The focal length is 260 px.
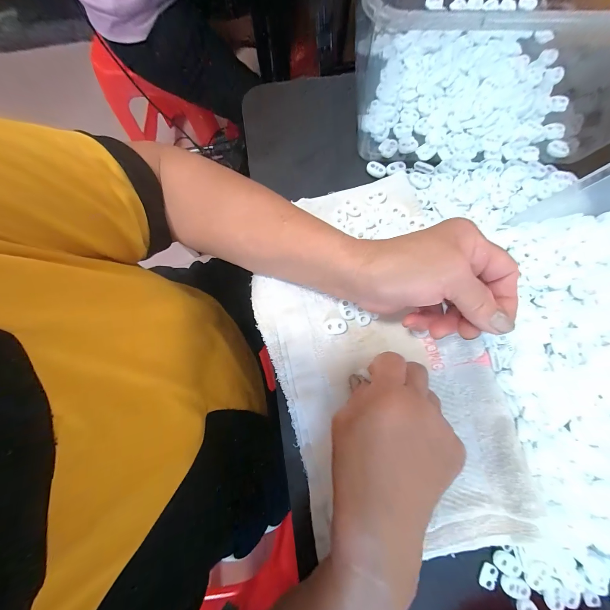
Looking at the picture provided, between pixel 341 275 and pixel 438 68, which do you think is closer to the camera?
pixel 341 275

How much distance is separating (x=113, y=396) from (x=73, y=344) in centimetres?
4.1

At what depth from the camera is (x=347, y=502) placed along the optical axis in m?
0.15

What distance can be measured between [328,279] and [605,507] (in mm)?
282

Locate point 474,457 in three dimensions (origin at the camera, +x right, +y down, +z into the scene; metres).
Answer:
(0.153, 0.138, 0.237)

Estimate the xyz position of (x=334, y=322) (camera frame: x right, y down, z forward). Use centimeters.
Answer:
(2.9, 1.7, 25.6)

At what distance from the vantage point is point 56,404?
14.8cm

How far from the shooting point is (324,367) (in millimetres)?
248

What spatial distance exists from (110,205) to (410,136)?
1.031 ft

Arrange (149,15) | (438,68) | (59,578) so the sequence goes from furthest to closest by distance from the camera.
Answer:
(149,15) → (438,68) → (59,578)

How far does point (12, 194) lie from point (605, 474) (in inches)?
18.31

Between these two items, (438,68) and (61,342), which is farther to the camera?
(438,68)

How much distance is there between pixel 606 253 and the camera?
23.5 cm

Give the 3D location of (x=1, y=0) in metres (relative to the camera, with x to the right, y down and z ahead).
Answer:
(-1.278, -1.285, 1.104)

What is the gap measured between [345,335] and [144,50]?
32.49 inches

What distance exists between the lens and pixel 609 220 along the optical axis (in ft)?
0.77

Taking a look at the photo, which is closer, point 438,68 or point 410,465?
point 410,465

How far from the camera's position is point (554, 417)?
0.722 feet

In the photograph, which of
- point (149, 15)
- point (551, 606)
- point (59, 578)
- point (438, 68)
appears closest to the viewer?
point (59, 578)

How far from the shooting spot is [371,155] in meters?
0.30

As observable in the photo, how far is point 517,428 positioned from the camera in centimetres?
22.9

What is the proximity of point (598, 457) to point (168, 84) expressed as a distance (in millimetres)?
1041

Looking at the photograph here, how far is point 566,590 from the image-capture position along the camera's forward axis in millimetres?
216
